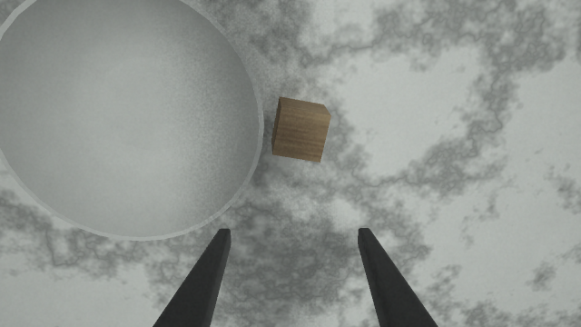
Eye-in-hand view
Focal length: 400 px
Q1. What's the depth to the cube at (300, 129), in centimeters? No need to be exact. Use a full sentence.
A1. The depth of the cube at (300, 129) is 26 cm.

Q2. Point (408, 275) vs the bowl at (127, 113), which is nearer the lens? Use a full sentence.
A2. When point (408, 275) and the bowl at (127, 113) are compared by distance to the camera, the closer is the bowl at (127, 113).

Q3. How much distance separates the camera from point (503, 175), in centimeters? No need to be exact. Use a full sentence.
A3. From the lens, point (503, 175) is about 32 cm away.

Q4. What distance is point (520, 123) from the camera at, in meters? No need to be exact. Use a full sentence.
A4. The camera is separated from point (520, 123) by 0.30 m.

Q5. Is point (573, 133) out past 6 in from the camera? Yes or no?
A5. yes

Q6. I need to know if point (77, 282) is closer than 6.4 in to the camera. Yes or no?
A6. no

